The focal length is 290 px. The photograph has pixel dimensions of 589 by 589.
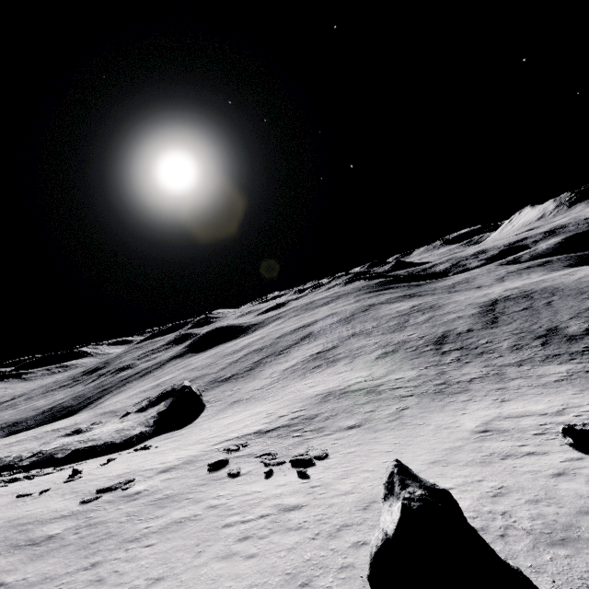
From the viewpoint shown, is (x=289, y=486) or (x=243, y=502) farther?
(x=289, y=486)

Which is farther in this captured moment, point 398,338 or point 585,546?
point 398,338

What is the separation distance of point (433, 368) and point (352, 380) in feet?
28.7

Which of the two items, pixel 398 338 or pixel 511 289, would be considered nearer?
pixel 398 338

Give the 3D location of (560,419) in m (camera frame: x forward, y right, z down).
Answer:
(16.14, 14.60, 6.83)

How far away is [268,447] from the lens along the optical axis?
20.3m

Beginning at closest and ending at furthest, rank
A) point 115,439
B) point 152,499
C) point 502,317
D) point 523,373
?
1. point 152,499
2. point 523,373
3. point 115,439
4. point 502,317

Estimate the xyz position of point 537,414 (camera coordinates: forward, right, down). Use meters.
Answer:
(17.33, 14.27, 7.07)

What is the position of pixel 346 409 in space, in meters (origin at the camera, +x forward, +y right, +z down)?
(24.78, 4.38, 9.64)

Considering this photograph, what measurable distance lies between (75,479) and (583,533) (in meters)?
27.8

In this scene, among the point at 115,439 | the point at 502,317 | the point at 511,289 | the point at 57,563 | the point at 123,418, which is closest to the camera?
the point at 57,563

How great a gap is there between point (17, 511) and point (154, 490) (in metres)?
8.27

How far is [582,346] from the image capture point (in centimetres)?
2809

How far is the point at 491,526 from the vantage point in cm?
859

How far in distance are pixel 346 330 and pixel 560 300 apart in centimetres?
3783

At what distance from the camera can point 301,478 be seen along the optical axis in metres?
14.2

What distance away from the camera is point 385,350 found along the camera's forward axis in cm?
4416

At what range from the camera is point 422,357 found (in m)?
36.3

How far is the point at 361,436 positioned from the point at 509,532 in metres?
11.0

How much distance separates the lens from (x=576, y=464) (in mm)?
11453

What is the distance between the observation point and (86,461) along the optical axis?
30875 millimetres

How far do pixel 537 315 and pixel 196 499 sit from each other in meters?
45.2

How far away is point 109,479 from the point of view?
65.0 feet
